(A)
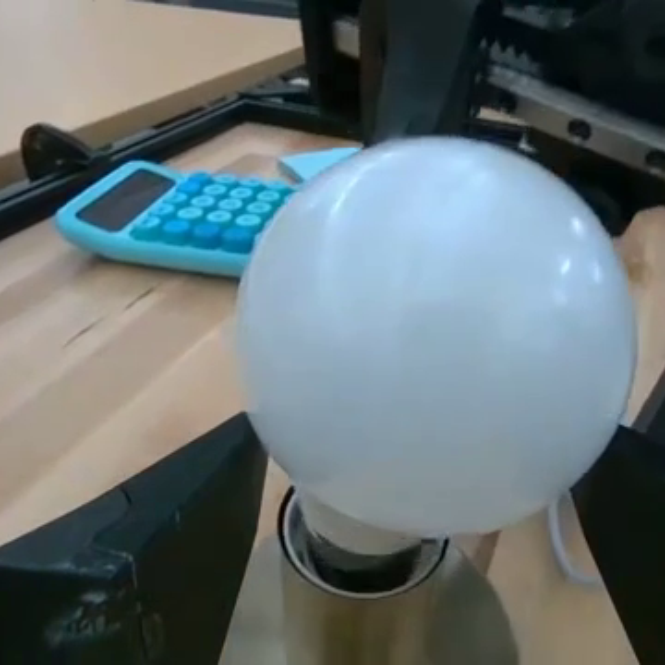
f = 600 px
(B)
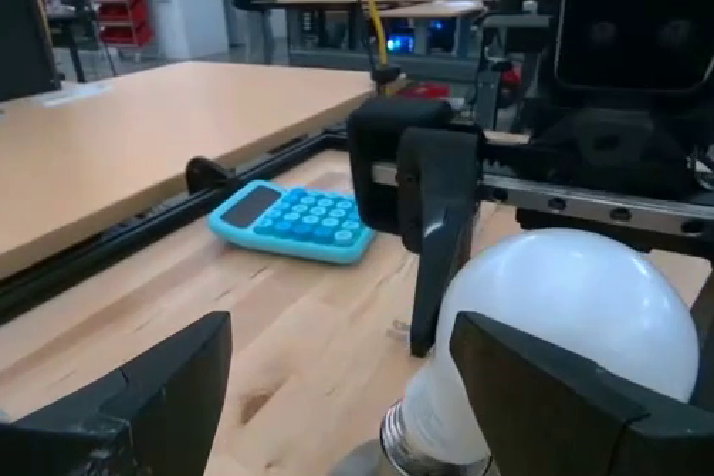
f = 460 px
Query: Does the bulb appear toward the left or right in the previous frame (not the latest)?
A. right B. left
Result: A.
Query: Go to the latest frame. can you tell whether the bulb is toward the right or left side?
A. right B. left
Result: A.
